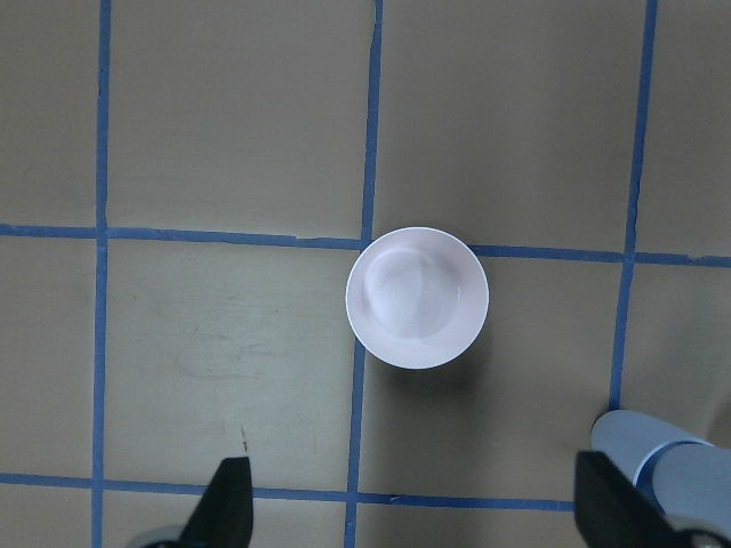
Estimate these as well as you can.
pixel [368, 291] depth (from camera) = 47.9 cm
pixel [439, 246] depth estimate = 45.8 cm
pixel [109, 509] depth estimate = 50.0 cm
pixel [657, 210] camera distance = 47.9 cm
